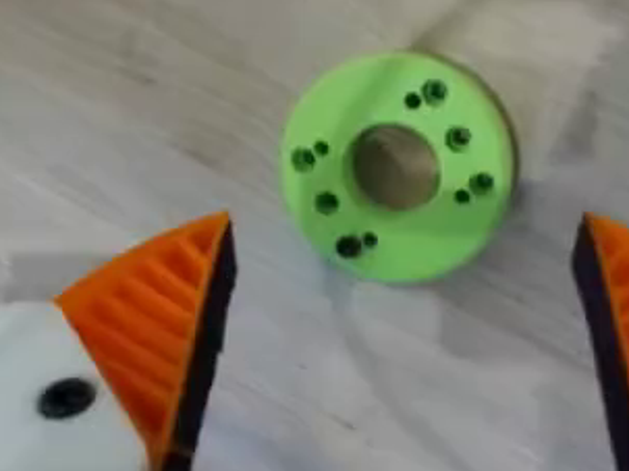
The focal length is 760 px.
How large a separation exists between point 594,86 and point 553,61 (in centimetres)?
1.8

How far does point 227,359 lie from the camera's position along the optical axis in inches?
13.77

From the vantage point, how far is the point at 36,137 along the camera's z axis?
0.351 m

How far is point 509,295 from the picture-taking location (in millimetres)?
302

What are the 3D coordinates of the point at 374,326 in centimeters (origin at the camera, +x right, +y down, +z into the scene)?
(2.6, 3.9, 32.4)

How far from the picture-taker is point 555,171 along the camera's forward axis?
28.4 centimetres

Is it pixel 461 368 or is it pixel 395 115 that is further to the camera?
pixel 461 368

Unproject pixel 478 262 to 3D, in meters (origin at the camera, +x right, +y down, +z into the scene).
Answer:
(0.066, 0.011, 0.303)

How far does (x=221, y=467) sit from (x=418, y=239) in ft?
0.513

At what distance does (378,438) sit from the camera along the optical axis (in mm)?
337

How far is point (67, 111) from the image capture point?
1.125 feet

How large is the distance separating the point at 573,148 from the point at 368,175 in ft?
0.266

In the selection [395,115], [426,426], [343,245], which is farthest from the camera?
[426,426]

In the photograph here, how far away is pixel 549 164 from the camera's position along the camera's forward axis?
0.934 feet

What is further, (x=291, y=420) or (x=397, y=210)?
(x=291, y=420)

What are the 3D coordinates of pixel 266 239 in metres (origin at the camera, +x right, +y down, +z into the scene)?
(-0.020, 0.002, 0.329)

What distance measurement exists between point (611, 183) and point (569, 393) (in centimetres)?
8.9

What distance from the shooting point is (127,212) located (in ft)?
1.135

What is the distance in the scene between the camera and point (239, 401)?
35.3cm

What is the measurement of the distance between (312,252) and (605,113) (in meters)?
0.131

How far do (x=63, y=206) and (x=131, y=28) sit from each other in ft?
0.289

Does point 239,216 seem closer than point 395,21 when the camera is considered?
No

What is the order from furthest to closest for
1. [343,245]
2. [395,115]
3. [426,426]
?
[426,426] → [343,245] → [395,115]
